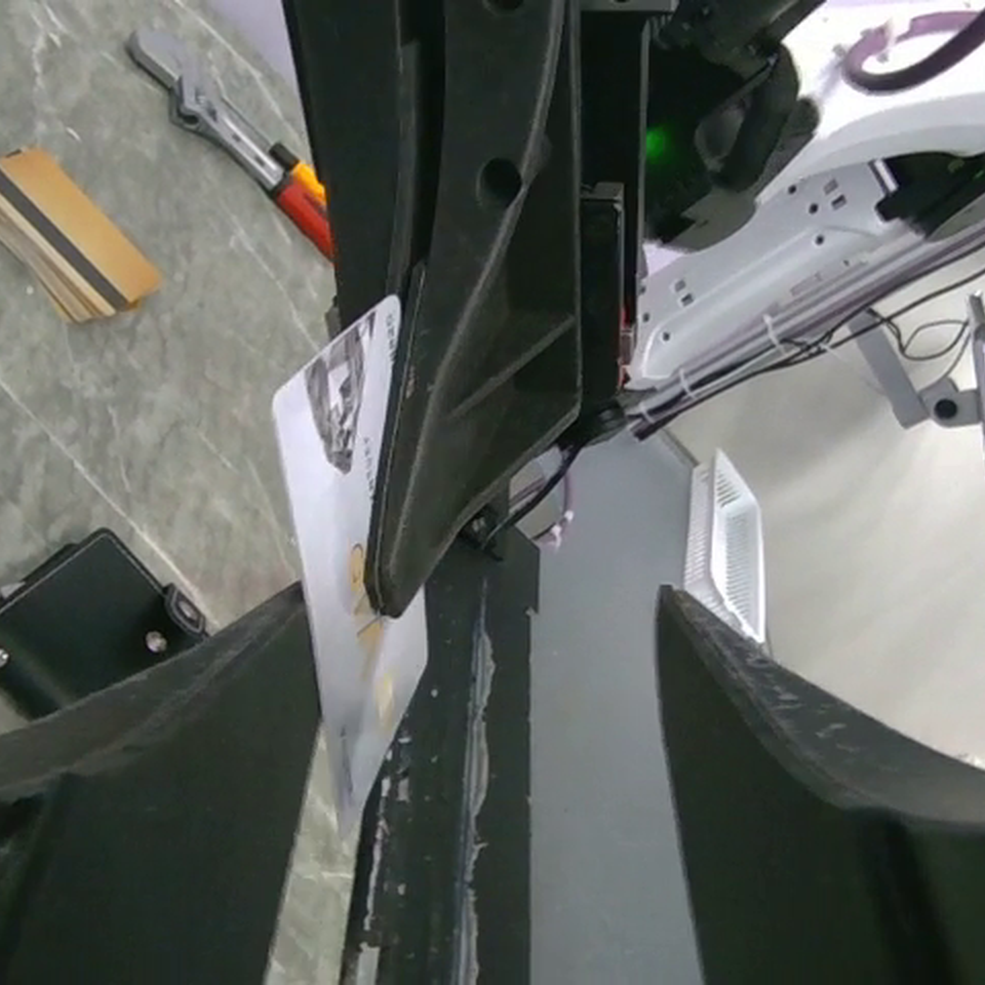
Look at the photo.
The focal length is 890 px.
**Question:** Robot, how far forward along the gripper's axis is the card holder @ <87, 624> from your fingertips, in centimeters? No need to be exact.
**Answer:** About 10 cm

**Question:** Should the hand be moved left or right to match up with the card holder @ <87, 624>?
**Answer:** Left

